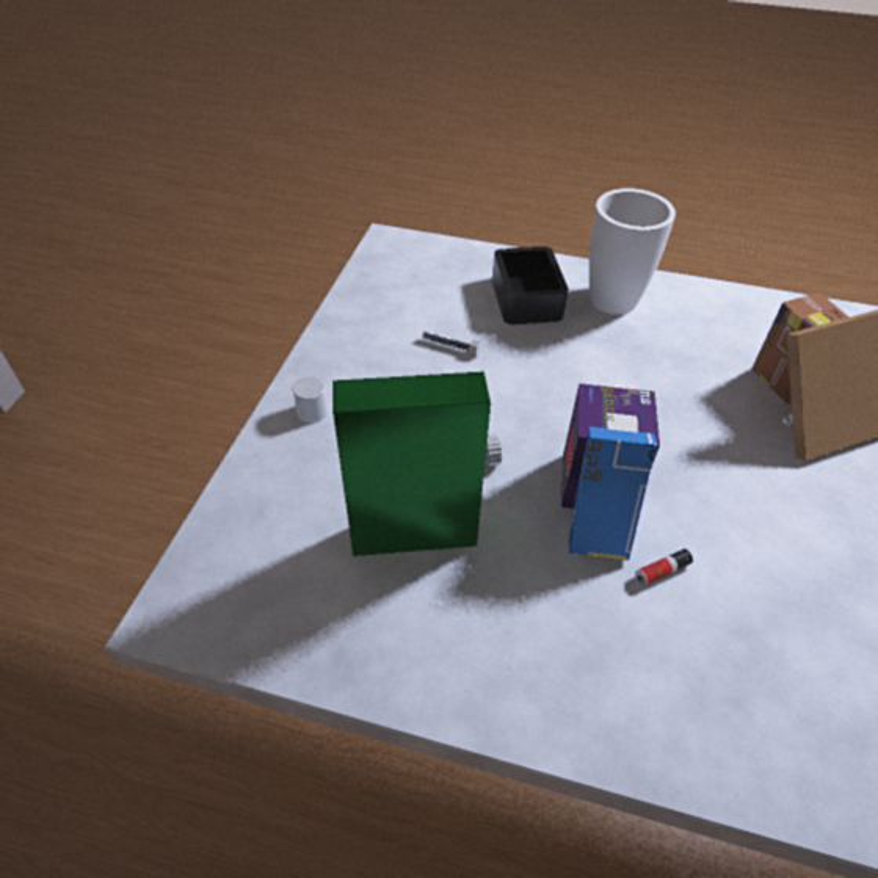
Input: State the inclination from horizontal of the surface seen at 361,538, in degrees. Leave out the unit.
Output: 90
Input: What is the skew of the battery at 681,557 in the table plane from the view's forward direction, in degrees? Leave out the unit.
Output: 63
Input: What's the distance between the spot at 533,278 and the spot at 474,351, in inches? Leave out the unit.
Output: 6.3
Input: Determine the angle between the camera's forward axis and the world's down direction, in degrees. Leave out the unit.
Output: 42
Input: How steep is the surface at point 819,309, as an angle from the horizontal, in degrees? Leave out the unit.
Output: 0
